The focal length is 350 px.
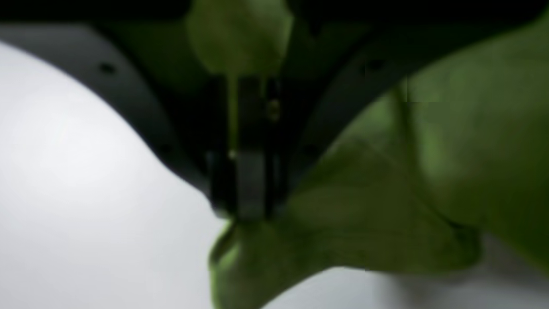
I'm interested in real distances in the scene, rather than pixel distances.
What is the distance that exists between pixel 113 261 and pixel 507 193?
0.198m

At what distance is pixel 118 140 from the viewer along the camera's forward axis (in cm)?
20.8

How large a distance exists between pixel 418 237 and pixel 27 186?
0.221 meters

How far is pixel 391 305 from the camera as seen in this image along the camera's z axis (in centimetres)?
18.1

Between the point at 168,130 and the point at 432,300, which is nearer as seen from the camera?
the point at 168,130

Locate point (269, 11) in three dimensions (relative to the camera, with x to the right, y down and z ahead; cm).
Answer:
(-0.3, -6.8, 17.4)

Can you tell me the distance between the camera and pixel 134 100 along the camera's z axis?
0.063 m

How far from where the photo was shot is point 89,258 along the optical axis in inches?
7.75

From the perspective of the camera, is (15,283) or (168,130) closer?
(168,130)

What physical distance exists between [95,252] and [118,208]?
0.029 metres

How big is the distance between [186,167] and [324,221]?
8.0 centimetres

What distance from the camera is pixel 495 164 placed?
0.517ft

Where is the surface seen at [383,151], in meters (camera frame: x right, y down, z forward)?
(0.047, -0.001, 0.159)

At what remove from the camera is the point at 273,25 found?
17.2cm

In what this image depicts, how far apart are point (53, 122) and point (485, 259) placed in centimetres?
25.3

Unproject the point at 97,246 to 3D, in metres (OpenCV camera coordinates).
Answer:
(-0.104, 0.054, 0.198)

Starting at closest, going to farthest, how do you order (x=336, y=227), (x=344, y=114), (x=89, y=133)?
1. (x=344, y=114)
2. (x=336, y=227)
3. (x=89, y=133)

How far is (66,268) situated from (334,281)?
0.507 ft

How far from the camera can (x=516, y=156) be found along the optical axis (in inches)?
6.21

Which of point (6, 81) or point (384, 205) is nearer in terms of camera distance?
point (384, 205)

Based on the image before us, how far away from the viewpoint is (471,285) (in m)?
0.179

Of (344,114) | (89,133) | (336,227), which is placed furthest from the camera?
(89,133)

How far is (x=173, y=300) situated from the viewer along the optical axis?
0.621 feet
